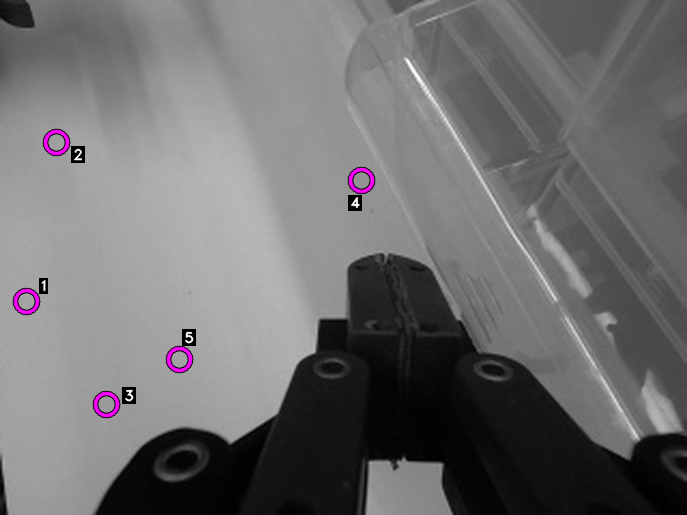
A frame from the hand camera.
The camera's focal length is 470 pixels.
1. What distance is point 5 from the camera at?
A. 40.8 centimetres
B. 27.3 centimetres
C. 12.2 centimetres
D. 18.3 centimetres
B
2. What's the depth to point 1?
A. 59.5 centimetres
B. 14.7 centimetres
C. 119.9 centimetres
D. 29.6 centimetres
D
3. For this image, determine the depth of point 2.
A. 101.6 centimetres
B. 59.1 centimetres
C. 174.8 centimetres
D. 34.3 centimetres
D
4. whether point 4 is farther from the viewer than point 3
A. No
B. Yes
B
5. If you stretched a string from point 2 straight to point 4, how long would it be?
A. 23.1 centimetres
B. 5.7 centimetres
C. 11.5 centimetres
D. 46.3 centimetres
A
